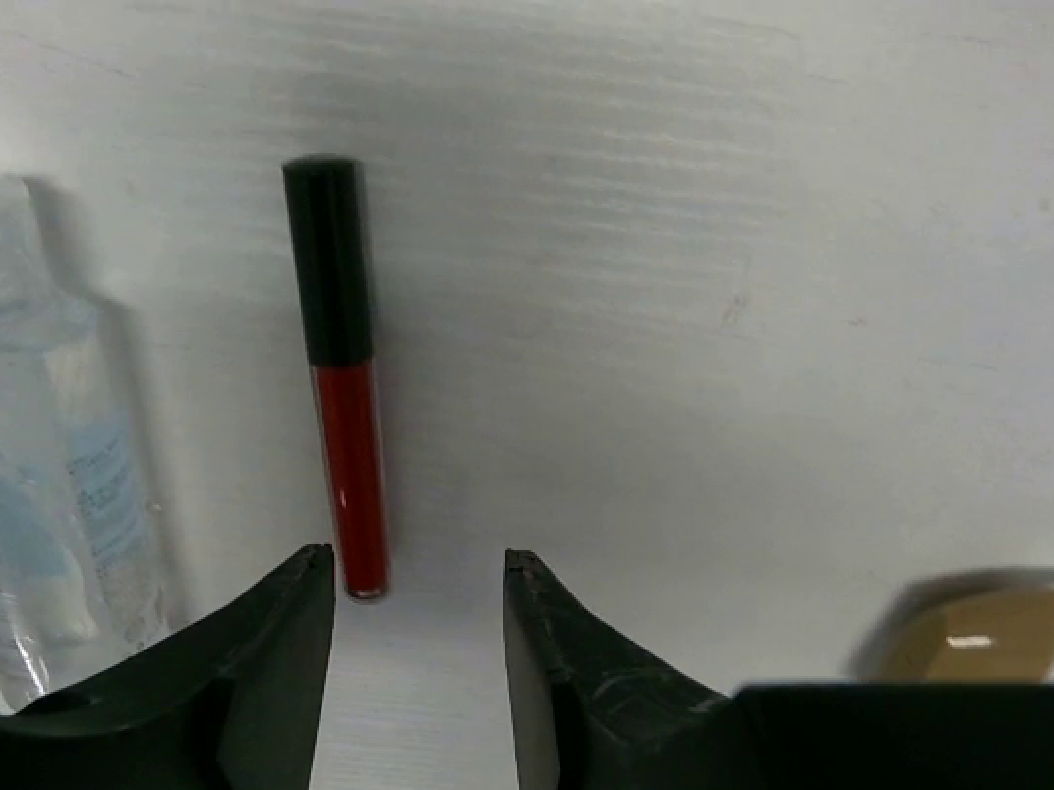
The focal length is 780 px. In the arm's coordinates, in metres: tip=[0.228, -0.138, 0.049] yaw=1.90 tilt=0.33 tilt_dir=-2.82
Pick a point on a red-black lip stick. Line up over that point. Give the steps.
Red-black lip stick: at (345, 374)
Going straight down, the gripper lands at: (421, 464)
Gap right in the image: about -0.016 m
Gap up in the image: about 0.029 m
Image right, in the arm's axes = (cos(yaw), sin(yaw)) = (cos(1.90), sin(1.90)) = (-0.323, 0.946)
Image up, in the arm's axes = (-sin(yaw), cos(yaw)) = (-0.946, -0.323)
Move = gap right * image right + gap up * image up = -0.016 * (-0.323, 0.946) + 0.029 * (-0.946, -0.323) = (-0.022, -0.025) m
Goal = tip + move = (0.228, -0.138) + (-0.022, -0.025) = (0.206, -0.163) m
Distance to move = sqrt((-0.022)^2 + (-0.025)^2) = 0.033 m
Already lined up (within 0.02 m)? 0.033 >= 0.02, so no
